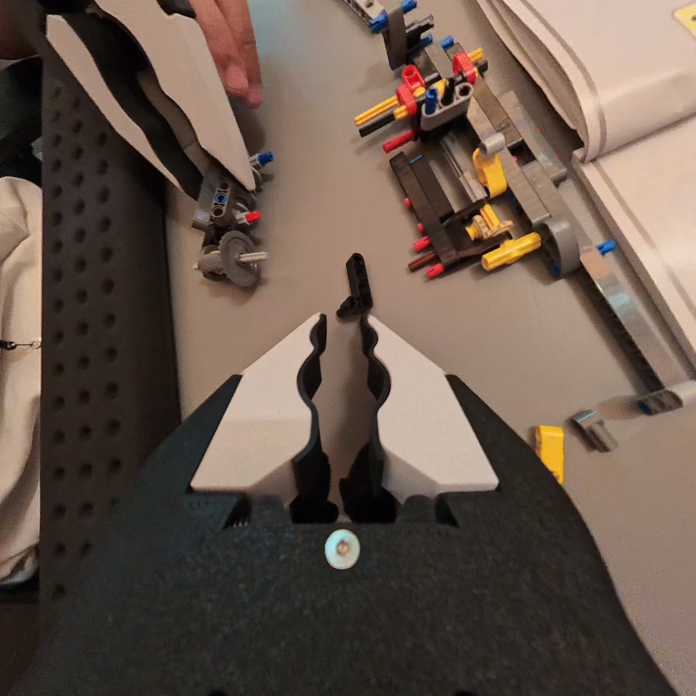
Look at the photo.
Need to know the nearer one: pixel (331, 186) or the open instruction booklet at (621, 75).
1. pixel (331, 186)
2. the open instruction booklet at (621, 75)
2

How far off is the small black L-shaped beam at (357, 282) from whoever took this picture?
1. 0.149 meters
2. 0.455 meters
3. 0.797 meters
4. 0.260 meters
1

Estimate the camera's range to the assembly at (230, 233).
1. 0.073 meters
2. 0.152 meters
2

